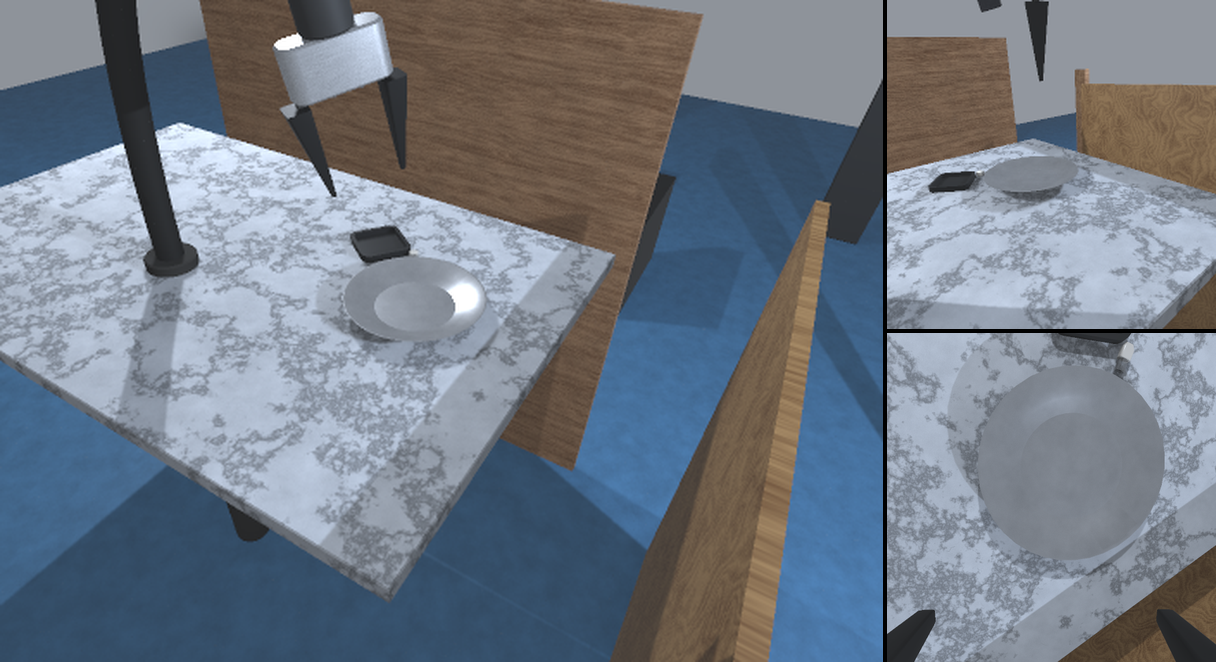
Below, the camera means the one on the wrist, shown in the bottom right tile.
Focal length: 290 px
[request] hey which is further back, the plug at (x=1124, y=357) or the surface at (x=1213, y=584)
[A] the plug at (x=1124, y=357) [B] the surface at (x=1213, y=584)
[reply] B
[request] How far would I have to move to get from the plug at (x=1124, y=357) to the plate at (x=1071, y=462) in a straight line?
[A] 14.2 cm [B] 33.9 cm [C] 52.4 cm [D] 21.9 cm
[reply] A
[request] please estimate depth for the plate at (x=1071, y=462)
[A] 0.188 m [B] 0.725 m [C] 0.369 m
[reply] C
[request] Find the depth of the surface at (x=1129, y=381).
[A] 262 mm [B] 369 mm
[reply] B
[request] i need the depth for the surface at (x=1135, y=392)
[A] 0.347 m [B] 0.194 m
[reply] A
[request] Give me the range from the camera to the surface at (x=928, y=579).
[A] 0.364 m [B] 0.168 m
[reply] A
